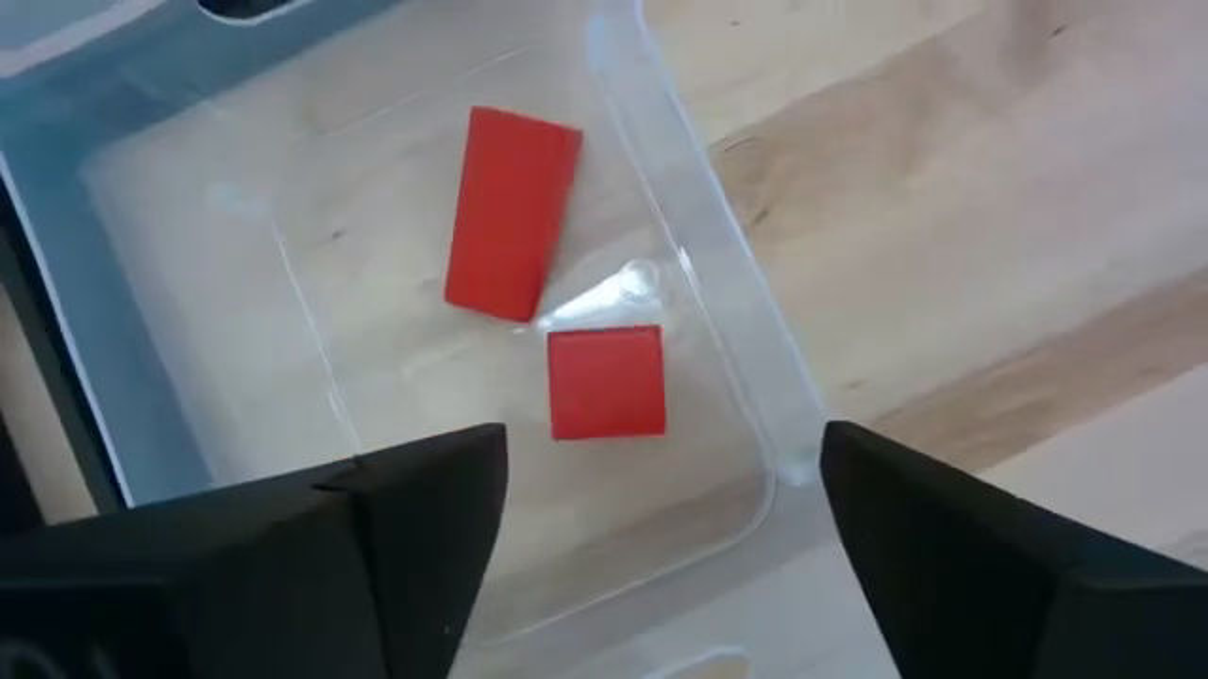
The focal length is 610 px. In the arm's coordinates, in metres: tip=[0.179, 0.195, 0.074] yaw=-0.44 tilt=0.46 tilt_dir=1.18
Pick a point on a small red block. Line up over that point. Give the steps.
Small red block: pixel (606, 361)
Spot straight below the gripper: (650, 434)
Offset right in the picture ≈ -0.013 m
Offset up in the picture ≈ 0.021 m
Picture right, in the arm's axes = (cos(yaw), sin(yaw)) = (cos(-0.44), sin(-0.44)) = (0.905, -0.426)
Picture up, in the arm's axes = (-sin(yaw), cos(yaw)) = (0.426, 0.905)
Move = offset right × picture right + offset up × picture up = -0.013 × (0.905, -0.426) + 0.021 × (0.426, 0.905) = (-0.003, 0.025) m
Goal = tip + move = (0.179, 0.195) + (-0.003, 0.025) = (0.176, 0.220) m
Distance to move = √((-0.003)² + 0.025²) = 0.025 m
Lined up to begin with (within 0.02 m)? 0.025 ≥ 0.02, so no
